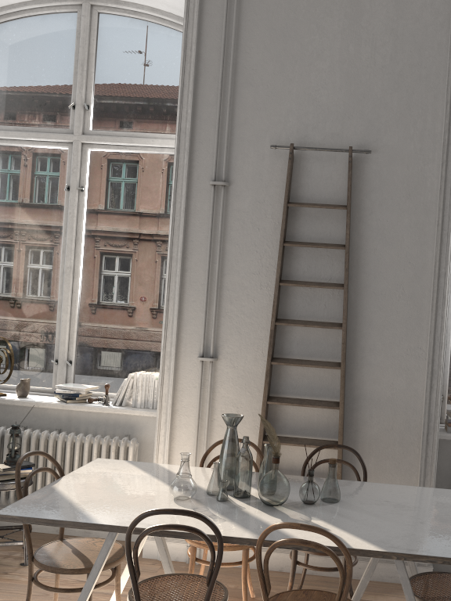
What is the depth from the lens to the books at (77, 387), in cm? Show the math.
Opposite edges: (55, 386), (97, 389)
Actual size parallel to the image plane ≈ 30.5 cm
Size in pixels = sqrt((97 - 55)^2 + (389 - 386)^2) = 42 px
Focal length ≈ 690 px
Depth = focal length * actual size / size in pixels = 690 * 30.5 / 42 = 501.1 cm
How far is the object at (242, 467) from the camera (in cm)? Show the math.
Opposite edges: (247, 436), (241, 498)
Actual size parallel to the image plane ≈ 31.4 cm
Size in pixels = sqrt((247 - 241)^2 + (498 - 436)^2) = 62 px
Depth = focal length * actual size / size in pixels = 690 * 31.4 / 62 = 349.5 cm
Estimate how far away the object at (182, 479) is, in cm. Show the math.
Opposite edges: (183, 452), (183, 499)
Actual size parallel to the image plane ≈ 23.2 cm
Size in pixels = 499 - 452 = 47 px
Depth = focal length * actual size / size in pixels = 690 * 23.2 / 47 = 340.6 cm
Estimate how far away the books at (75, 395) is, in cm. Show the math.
Opposite edges: (55, 394), (91, 395)
Actual size parallel to the image plane ≈ 26.5 cm
Size in pixels = sqrt((91 - 55)^2 + (395 - 394)^2) = 36 px
Depth = focal length * actual size / size in pixels = 690 * 26.5 / 36 = 507.9 cm
